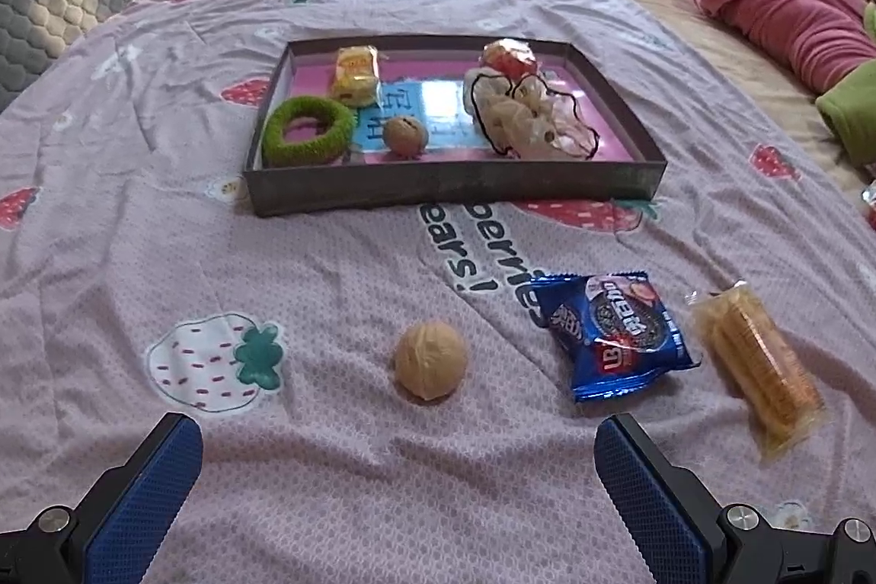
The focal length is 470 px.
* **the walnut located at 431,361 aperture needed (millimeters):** 34
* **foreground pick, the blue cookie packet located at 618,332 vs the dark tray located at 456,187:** blue cookie packet
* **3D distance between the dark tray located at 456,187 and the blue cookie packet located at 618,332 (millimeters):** 150
